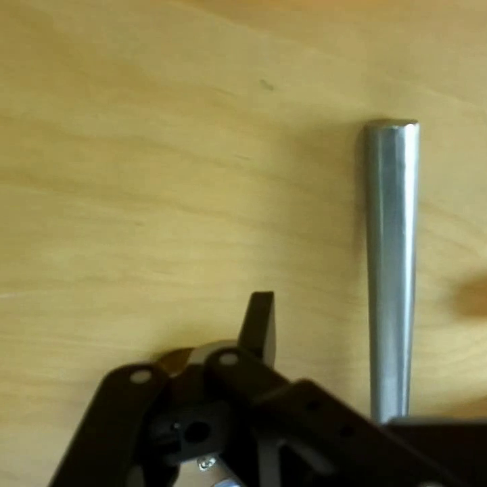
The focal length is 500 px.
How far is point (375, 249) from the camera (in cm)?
21.5
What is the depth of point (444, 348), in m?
0.264
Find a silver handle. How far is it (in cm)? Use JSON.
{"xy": [391, 134], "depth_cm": 18.9}
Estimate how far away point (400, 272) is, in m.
0.216
